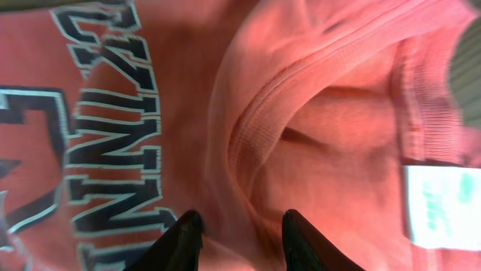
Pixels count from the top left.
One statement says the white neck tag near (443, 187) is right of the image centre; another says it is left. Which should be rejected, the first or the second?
the second
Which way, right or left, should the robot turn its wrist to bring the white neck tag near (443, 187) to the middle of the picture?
right
